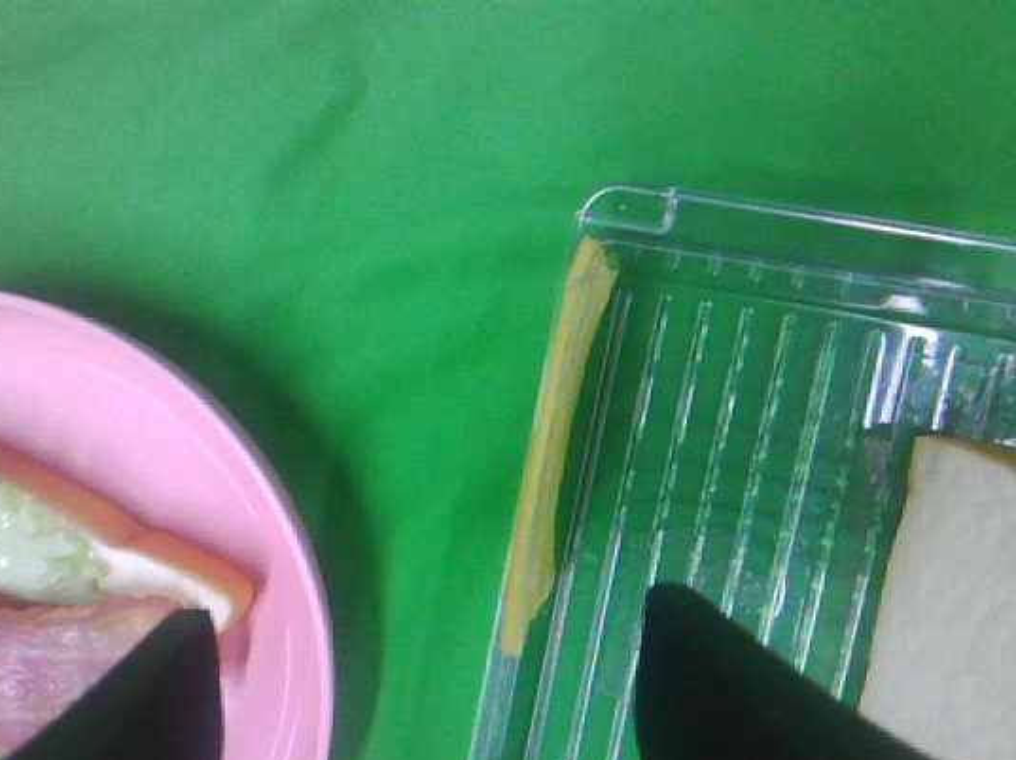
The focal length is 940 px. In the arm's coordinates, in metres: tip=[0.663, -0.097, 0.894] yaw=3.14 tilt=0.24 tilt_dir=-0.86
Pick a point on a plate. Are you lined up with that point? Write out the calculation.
Plate: at (25, 373)
Where the gripper would land: (482, 435)
Gap right in the picture ≈ -0.133 m
Gap up in the picture ≈ 0.015 m
Picture right, in the arm's axes = (cos(yaw), sin(yaw)) = (cos(3.14), sin(3.14)) = (-1.000, 0.002)
Picture up, in the arm's axes = (-sin(yaw), cos(yaw)) = (-0.002, -1.000)
Move = gap right · picture right + gap up · picture up = -0.133 · (-1.000, 0.002) + 0.015 · (-0.002, -1.000) = (0.133, -0.015) m
New position = tip + move = (0.663, -0.097) + (0.133, -0.015) = (0.796, -0.112) m
Length of the move = √(0.133² + (-0.015)²) = 0.134 m
Lined up (within 0.02 m)? 0.134 ≥ 0.02, so no
